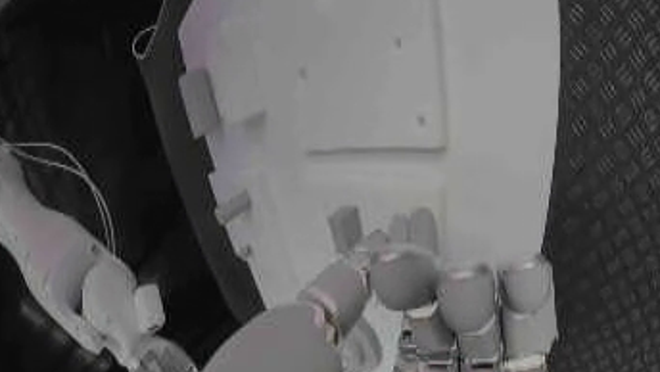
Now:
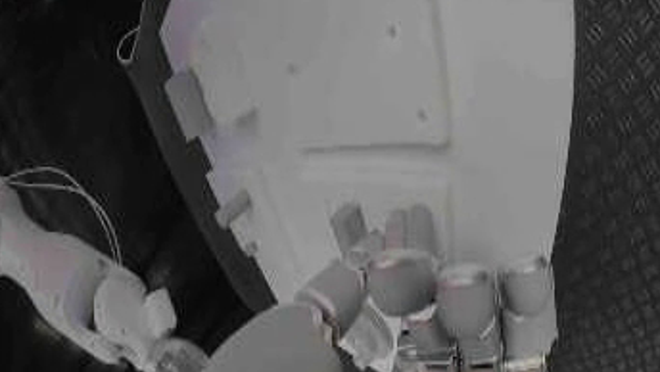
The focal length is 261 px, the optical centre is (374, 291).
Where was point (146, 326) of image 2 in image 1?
[133, 319]
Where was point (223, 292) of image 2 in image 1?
[213, 303]
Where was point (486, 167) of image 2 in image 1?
[479, 171]
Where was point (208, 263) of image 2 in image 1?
[200, 272]
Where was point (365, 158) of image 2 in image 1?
[365, 161]
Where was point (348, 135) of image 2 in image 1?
[351, 137]
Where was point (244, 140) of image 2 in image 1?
[249, 142]
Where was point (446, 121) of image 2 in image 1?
[443, 126]
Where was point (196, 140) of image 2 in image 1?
[202, 139]
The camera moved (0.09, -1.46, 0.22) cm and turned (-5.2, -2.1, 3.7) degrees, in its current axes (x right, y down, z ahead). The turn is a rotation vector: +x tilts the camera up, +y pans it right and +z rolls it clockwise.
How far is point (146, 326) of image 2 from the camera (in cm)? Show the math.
In image 1: (133, 319)
Lens distortion: too large to triangulate
Estimated depth ≈ 28.2 cm
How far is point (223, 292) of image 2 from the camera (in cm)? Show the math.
In image 1: (213, 303)
Lens distortion: too large to triangulate
Estimated depth ≈ 121.4 cm
